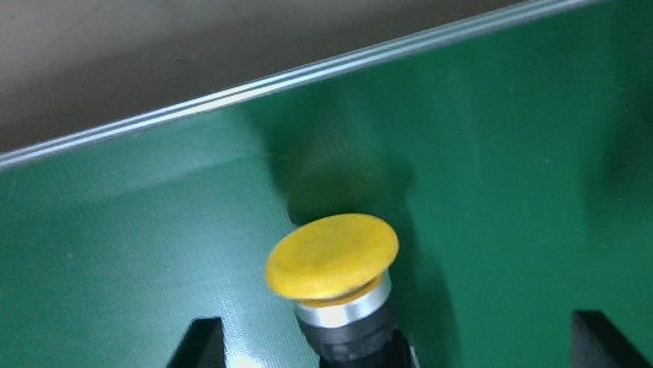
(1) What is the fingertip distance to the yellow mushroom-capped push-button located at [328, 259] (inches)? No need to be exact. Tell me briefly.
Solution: 1 in in a straight line.
